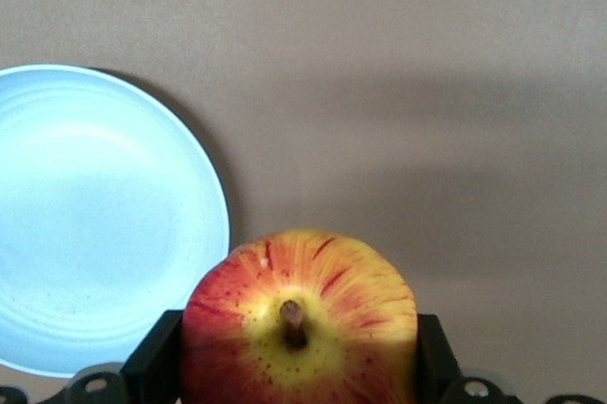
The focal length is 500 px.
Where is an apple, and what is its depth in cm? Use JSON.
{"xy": [300, 324], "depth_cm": 12.6}
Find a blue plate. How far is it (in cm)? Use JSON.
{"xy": [71, 212], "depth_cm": 32.0}
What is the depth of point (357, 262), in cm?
13.4
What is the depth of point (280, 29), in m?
0.311
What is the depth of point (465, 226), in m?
0.346
